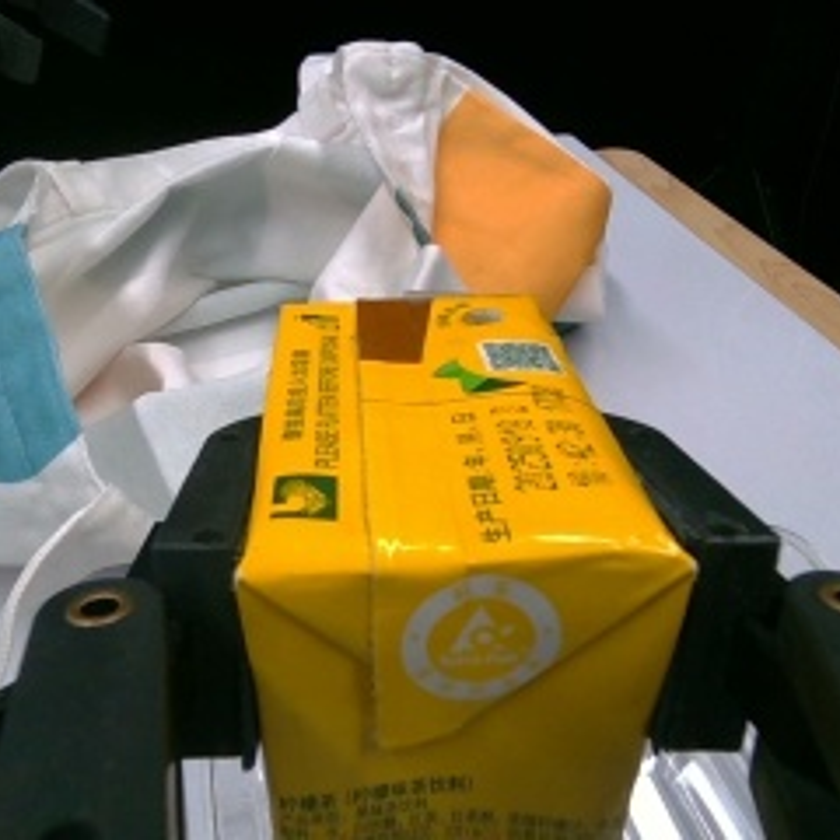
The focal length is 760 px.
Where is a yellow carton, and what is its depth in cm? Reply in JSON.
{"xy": [463, 579], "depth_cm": 6.8}
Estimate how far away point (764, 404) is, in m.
0.355
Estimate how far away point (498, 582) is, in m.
0.069
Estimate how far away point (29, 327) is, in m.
0.243
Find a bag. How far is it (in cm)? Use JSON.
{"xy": [47, 386], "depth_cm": 23.3}
